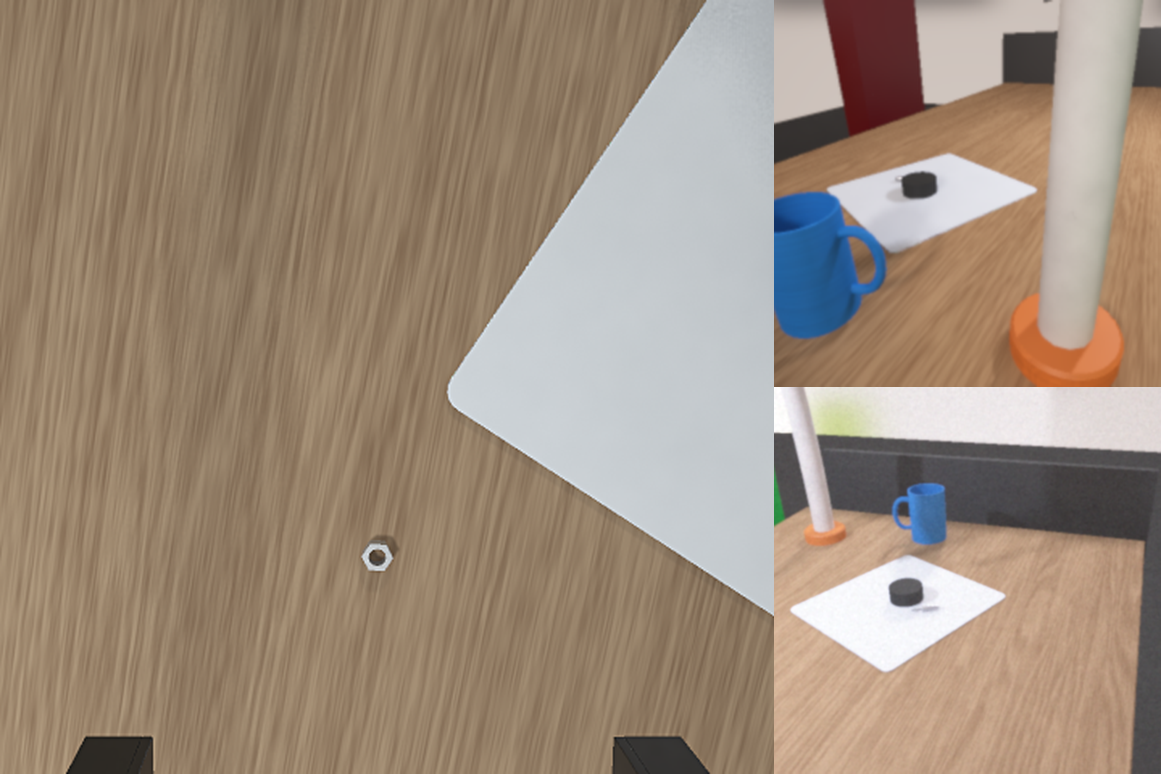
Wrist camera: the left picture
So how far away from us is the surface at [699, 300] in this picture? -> 420 millimetres.
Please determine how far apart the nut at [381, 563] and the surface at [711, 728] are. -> 182 millimetres.
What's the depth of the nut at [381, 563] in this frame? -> 427 millimetres.
